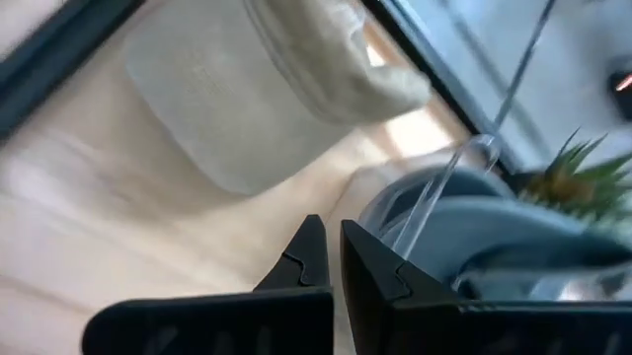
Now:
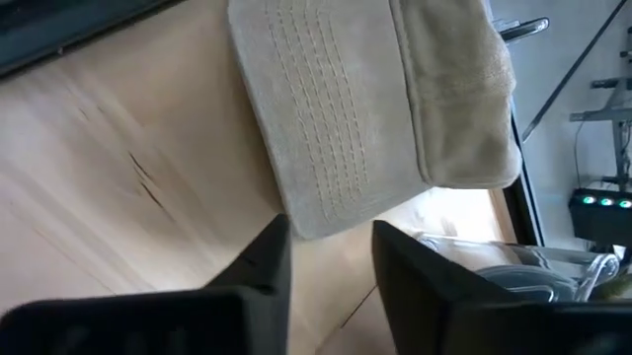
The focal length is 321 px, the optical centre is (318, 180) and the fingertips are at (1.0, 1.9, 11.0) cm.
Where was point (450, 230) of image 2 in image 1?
[394, 154]
